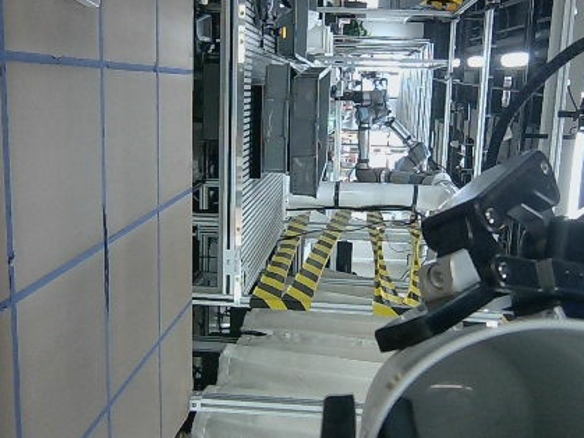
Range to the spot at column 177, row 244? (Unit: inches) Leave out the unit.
49.7
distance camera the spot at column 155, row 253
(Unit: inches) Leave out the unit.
44.2
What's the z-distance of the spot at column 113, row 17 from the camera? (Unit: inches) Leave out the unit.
34.5
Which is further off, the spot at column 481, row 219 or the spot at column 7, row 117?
spot at column 7, row 117
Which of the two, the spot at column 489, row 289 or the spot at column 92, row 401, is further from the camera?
spot at column 92, row 401
